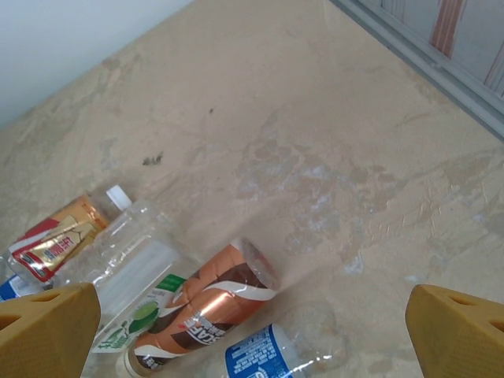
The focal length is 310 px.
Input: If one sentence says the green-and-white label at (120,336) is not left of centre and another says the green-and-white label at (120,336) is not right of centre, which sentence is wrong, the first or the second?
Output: the first
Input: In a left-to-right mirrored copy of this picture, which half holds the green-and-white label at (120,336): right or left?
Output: right
